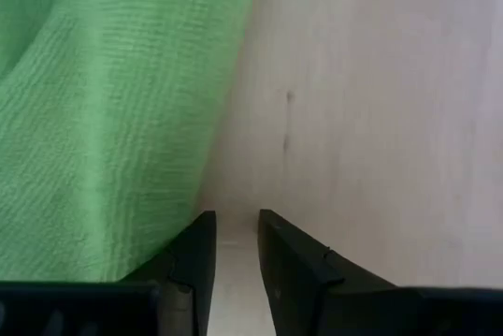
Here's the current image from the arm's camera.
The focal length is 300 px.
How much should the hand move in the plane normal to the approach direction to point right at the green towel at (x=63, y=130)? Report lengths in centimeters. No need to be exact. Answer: left: 6; up: 3
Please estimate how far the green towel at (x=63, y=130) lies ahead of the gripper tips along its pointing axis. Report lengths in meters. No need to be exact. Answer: 0.01
